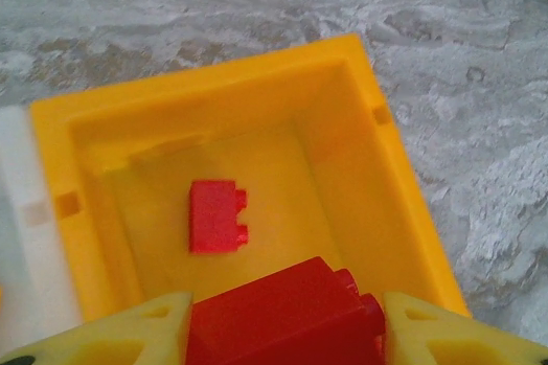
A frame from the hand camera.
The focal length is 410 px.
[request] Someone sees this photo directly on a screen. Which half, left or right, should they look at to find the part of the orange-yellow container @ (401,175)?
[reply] right
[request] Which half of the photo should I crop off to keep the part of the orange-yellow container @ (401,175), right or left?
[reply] left
